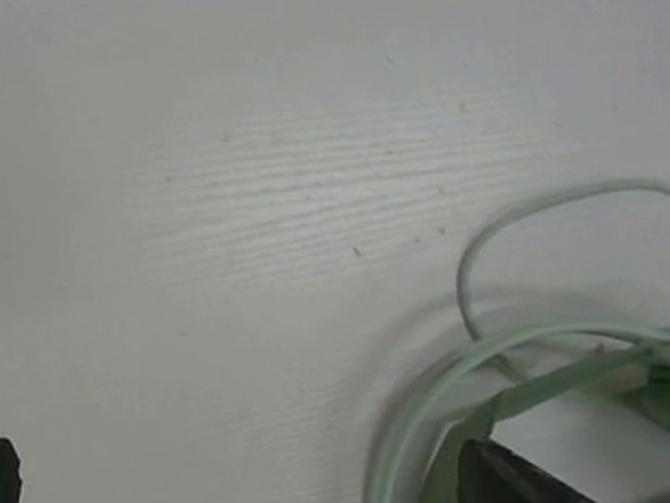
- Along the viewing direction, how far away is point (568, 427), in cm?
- ~41 cm
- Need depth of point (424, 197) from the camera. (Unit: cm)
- ~41 cm
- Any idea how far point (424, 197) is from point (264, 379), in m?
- ~0.12 m
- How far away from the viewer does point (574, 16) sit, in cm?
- ~44 cm
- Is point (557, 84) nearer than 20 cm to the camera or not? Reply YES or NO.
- NO
